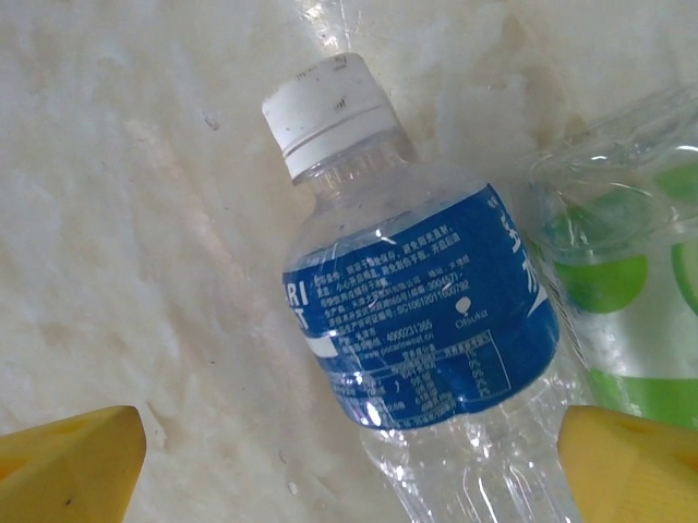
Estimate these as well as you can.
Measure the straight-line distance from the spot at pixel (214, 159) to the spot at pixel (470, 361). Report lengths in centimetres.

11.1 centimetres

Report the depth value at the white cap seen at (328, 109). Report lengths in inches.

3.9 inches

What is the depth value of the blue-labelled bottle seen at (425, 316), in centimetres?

9.3 centimetres

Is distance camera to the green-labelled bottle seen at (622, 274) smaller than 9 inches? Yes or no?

Yes

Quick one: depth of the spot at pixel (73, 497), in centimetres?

7.1 centimetres

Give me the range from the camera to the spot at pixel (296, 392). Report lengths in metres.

0.173 metres

